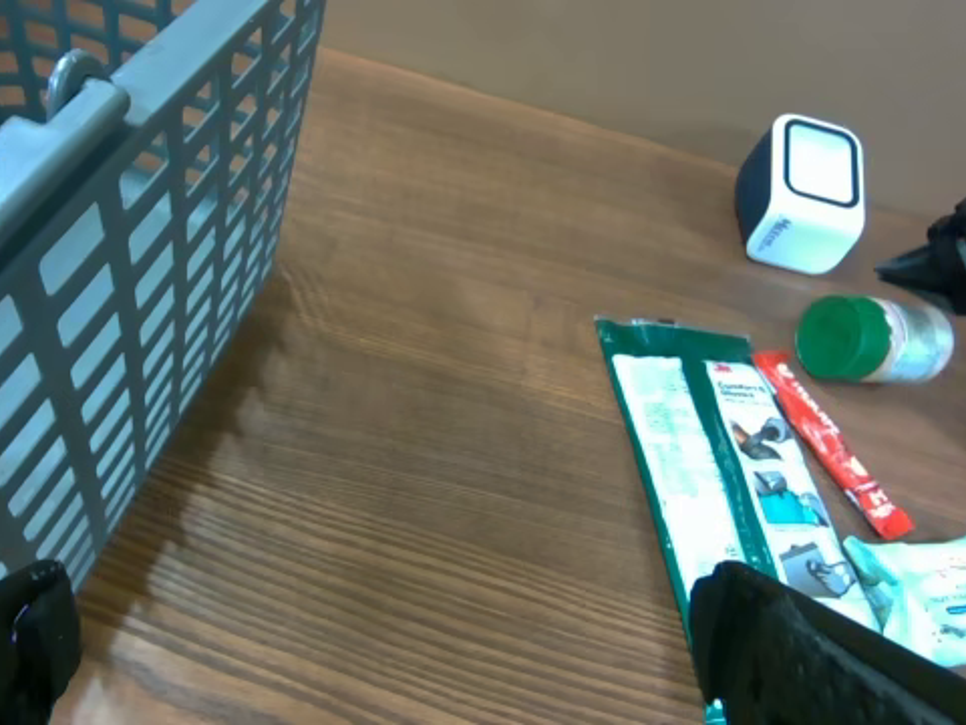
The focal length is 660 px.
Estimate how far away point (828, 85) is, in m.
0.62
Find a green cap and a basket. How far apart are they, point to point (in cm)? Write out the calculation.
Green cap: at (842, 335), depth ≈ 49.8 cm
Basket: at (19, 190), depth ≈ 13.1 cm
Offset in the image plane ≈ 42.0 cm
Depth offset = 49.8 - 13.1 = 36.7 cm
Straight-line distance = √(offset in the image plane² + depth offset²) = √(42.0² + 36.7²) = 55.8 cm
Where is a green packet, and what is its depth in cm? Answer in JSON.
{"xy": [735, 502], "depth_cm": 42.8}
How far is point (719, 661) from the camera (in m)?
0.09
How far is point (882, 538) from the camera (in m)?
0.44
